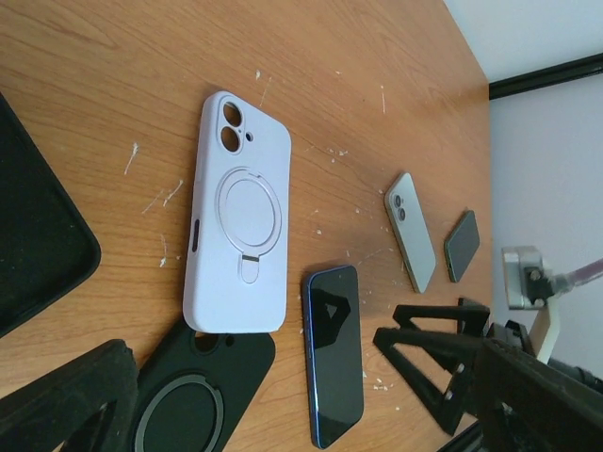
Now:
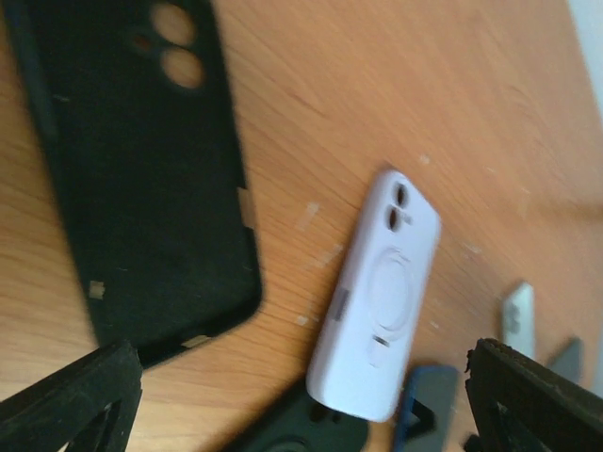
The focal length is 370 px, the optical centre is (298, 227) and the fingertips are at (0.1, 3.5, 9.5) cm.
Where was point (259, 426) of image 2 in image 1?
[144, 372]
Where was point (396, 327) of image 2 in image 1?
[263, 241]
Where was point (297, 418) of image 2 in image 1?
[185, 353]
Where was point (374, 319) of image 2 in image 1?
[236, 240]
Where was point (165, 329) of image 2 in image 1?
out of view
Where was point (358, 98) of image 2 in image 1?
[152, 21]
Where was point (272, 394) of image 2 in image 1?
[152, 339]
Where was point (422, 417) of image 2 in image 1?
[328, 317]
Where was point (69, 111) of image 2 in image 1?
out of view
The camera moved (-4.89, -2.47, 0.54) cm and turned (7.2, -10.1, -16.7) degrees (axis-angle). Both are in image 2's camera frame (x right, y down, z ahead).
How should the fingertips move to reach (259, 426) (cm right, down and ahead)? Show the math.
Match in image 1: (144, 372)
Lens distortion: small
Without the rotation = (144, 372) rotated by (-7.2, 10.1, 16.7) degrees = (169, 375)
Disparity in x = 169 - 259 = -90 px
Pixels from centre = 169 - 298 = -129 px
Depth = (focal length * move right - pixels from centre * move ahead) / disparity = (370 * (-4.89) - (-129) * 0.54) / (-90) = (-1809.3 - (-69.66)) / (-90) = -1739.64 / (-90) = 19.3 cm
Right of the camera = (x - centre x) * depth / focal length = (259 - 298) * 19.3 / 370 = -2.0 cm
Down from the camera = (y - centre y) * depth / focal length = (426 - 227) * 19.3 / 370 = 10.4 cm
Offset = (right, down, depth) - fingertips = (-2.0, 10.4, 19.3) - (0.1, 3.5, 9.5) = (-2.1, 6.9, 9.8) cm
Between the fingers? no
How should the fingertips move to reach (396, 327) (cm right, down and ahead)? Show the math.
Match in image 1: (263, 241)
Lens distortion: small
Without the rotation = (263, 241) rotated by (-7.2, 10.1, 16.7) degrees = (318, 286)
Disparity in x = 318 - 396 = -78 px
Pixels from centre = 318 - 298 = 20 px
Depth = (focal length * move right - pixels from centre * move ahead) / disparity = (370 * (-4.89) - 20 * 0.54) / (-78) = (-1809.3 - 10.8) / (-78) = -1820.1 / (-78) = 23.3 cm
Right of the camera = (x - centre x) * depth / focal length = (396 - 298) * 23.3 / 370 = 6.2 cm
Down from the camera = (y - centre y) * depth / focal length = (327 - 227) * 23.3 / 370 = 6.3 cm
Offset = (right, down, depth) - fingertips = (6.2, 6.3, 23.3) - (0.1, 3.5, 9.5) = (6.1, 2.8, 13.8) cm
Between the fingers? no
